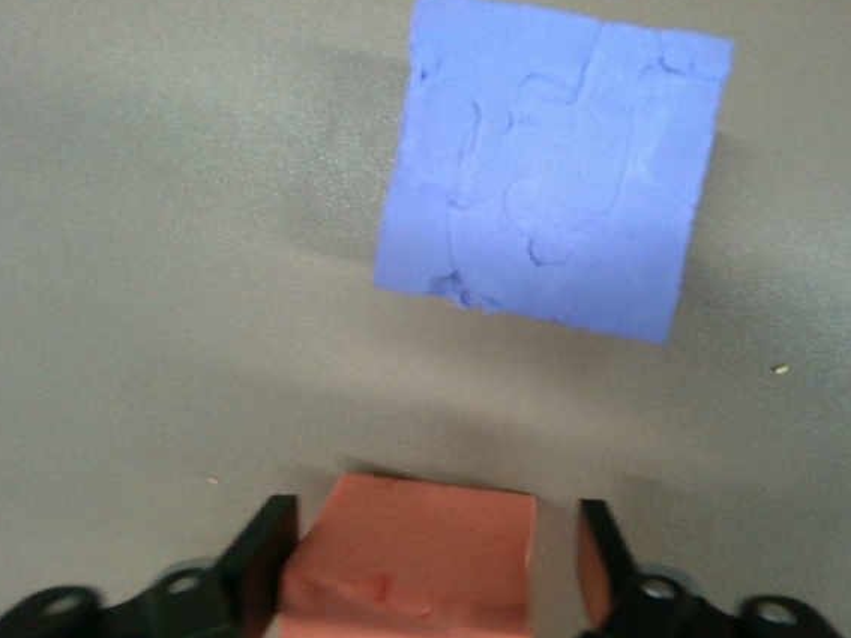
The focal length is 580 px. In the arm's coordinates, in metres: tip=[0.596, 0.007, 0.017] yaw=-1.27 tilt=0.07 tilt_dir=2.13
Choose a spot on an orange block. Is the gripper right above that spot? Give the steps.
Orange block: at (407, 578)
Going straight down, the gripper lands at: (438, 541)
Gap right in the picture: about -0.004 m
Gap up in the picture: about 0.003 m
Picture right, in the arm's axes = (cos(yaw), sin(yaw)) = (cos(-1.27), sin(-1.27)) = (0.296, -0.955)
Picture up, in the arm's axes = (-sin(yaw), cos(yaw)) = (0.955, 0.296)
Move = gap right * picture right + gap up * picture up = -0.004 * (0.296, -0.955) + 0.003 * (0.955, 0.296) = (0.002, 0.005) m
Target = tip + move = (0.596, 0.007) + (0.002, 0.005) = (0.598, 0.012) m
Distance to move = sqrt(0.002^2 + 0.005^2) = 0.005 m
Lined up (within 0.02 m)? 0.005 < 0.02, so yes
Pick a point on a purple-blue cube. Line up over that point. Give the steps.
Purple-blue cube: at (557, 134)
Going straight down, the gripper lands at: (438, 541)
Gap right in the picture: about 0.031 m
Gap up in the picture: about 0.103 m
Picture right, in the arm's axes = (cos(yaw), sin(yaw)) = (cos(-1.27), sin(-1.27)) = (0.296, -0.955)
Picture up, in the arm's axes = (-sin(yaw), cos(yaw)) = (0.955, 0.296)
Move = gap right * picture right + gap up * picture up = 0.031 * (0.296, -0.955) + 0.103 * (0.955, 0.296) = (0.108, 0.001) m
Target = tip + move = (0.596, 0.007) + (0.108, 0.001) = (0.704, 0.008) m
Distance to move = sqrt(0.108^2 + 0.001^2) = 0.108 m
Lined up before moving (within 0.02 m)? 0.108 >= 0.02, so no
